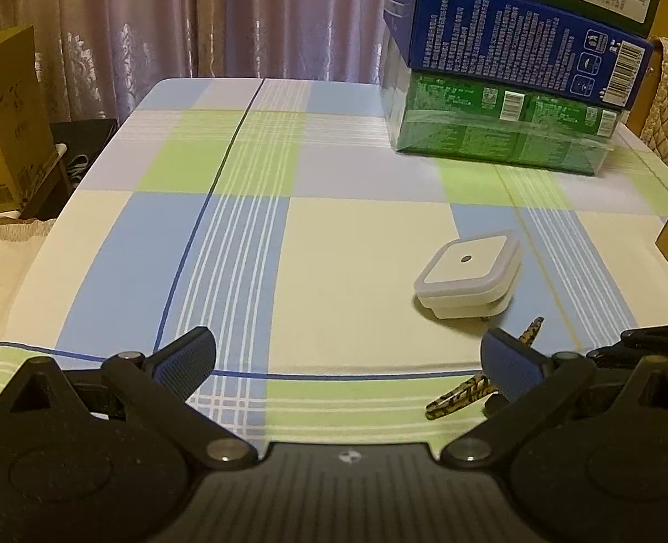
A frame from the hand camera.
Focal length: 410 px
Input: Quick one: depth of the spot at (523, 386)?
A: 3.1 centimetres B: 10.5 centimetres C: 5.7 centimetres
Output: B: 10.5 centimetres
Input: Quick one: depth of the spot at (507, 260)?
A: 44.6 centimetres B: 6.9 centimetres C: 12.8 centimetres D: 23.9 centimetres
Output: D: 23.9 centimetres
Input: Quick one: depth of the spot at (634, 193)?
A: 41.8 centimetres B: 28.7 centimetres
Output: A: 41.8 centimetres
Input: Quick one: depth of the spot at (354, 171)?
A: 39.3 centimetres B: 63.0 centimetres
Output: A: 39.3 centimetres
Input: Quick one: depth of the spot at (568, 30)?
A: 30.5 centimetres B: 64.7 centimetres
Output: A: 30.5 centimetres
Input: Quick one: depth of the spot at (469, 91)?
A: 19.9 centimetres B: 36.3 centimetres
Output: B: 36.3 centimetres
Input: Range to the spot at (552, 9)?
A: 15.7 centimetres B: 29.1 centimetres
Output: B: 29.1 centimetres
